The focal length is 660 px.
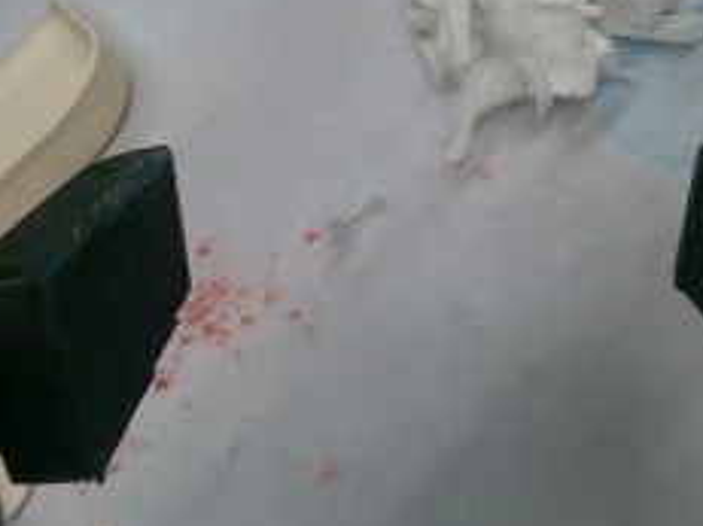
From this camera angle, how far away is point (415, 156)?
0.167m

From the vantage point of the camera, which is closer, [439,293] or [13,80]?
[439,293]

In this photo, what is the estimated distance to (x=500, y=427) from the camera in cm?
12.8

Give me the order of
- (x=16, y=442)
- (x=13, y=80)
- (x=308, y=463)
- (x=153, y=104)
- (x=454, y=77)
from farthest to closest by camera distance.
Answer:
(x=13, y=80) → (x=153, y=104) → (x=454, y=77) → (x=308, y=463) → (x=16, y=442)

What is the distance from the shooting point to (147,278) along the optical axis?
0.094 meters

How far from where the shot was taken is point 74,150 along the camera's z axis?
0.697 feet

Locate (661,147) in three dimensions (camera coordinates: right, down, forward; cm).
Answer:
(6.8, -2.5, 13.9)

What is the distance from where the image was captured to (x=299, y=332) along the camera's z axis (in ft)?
0.515

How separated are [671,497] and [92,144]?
19.0 cm

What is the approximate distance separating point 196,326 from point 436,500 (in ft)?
0.250

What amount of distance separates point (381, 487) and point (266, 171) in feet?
0.306

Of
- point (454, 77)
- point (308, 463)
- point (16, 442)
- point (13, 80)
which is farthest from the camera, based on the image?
point (13, 80)

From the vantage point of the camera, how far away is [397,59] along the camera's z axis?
186 mm

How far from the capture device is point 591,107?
0.497 ft

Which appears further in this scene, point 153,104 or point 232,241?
point 153,104

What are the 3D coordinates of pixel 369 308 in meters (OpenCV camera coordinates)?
(0.004, 0.010, 0.152)

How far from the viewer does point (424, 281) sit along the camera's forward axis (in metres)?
0.149

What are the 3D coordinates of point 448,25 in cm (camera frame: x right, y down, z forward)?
(2.7, -6.4, 17.5)

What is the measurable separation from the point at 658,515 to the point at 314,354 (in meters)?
0.077

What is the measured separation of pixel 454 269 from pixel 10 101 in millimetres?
199

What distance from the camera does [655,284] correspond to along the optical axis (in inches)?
4.98

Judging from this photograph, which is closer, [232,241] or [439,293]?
[439,293]

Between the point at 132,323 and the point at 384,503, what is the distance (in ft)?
0.219
